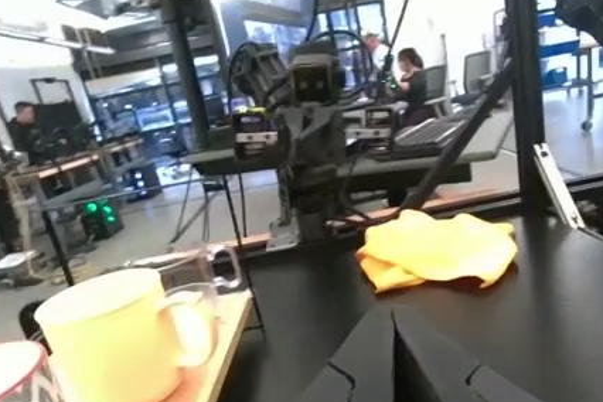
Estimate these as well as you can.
> I need to know whether the handle near (196, 330) is less than 12 cm from the hand's fingertips. Answer yes or no.
no
> For alignment with the mug near (126, 331), is a left correction of the hand required? Answer yes or no.
yes
> 30 cm forward along the gripper axis — would that still leave it short of the mug near (126, 331)? Answer yes or no.
no
